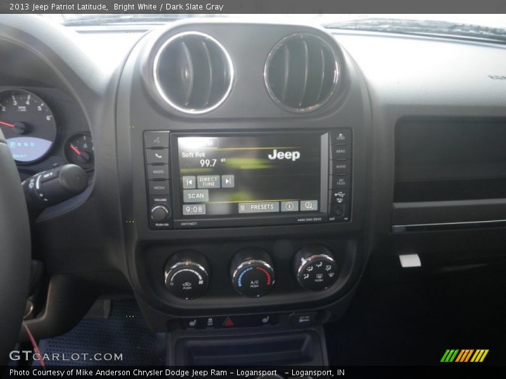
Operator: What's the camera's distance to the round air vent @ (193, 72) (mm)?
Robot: 701 mm
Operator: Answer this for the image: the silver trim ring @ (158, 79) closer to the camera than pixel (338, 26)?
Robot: yes
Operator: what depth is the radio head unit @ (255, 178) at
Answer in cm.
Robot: 73.1 cm
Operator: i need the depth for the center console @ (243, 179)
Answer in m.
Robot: 0.729 m
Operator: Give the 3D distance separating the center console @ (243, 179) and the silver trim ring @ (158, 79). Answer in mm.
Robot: 134 mm
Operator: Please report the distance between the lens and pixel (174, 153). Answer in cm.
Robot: 71.2 cm
